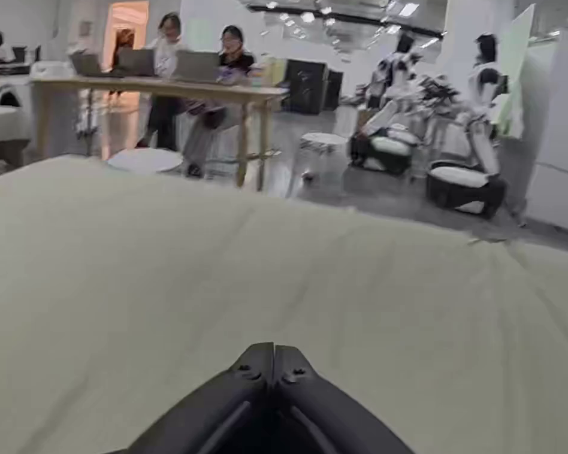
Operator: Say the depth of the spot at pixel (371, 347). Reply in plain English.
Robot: The spot at pixel (371, 347) is at a depth of 0.48 metres.
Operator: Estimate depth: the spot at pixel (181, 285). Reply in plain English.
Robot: From the lens, the spot at pixel (181, 285) is about 0.56 metres away.
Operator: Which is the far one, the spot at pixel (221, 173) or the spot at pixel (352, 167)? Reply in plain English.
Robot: Comparing the spot at pixel (221, 173) with the spot at pixel (352, 167), the object at greater depth is the spot at pixel (352, 167).
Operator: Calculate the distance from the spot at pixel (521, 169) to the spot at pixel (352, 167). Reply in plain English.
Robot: Taking depth into account, the spot at pixel (521, 169) and the spot at pixel (352, 167) are 1.79 metres apart.
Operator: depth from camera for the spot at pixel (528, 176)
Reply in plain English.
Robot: Seen from the camera, the spot at pixel (528, 176) lies at a depth of 2.55 metres.
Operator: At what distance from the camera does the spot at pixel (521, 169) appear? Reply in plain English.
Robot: Looking through the camera, the spot at pixel (521, 169) is about 2.72 metres away.
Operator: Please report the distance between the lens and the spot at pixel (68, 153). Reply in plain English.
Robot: In this image, the depth of the spot at pixel (68, 153) is roughly 2.47 metres.
